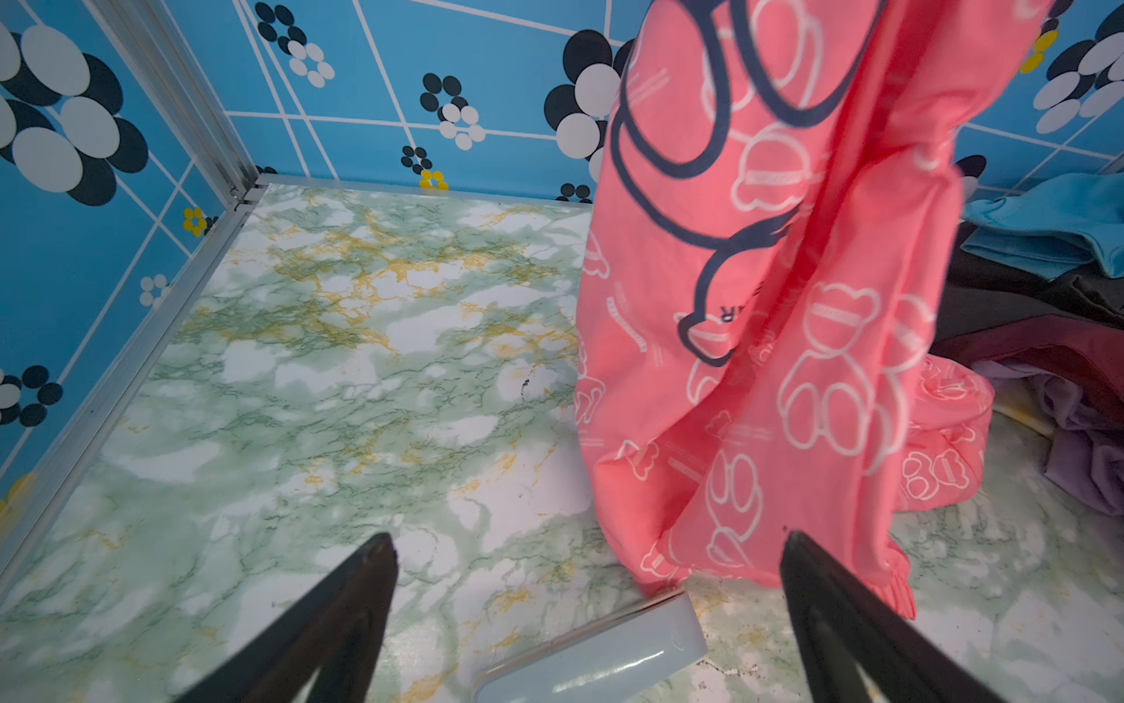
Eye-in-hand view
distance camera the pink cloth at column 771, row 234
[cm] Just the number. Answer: 14.5
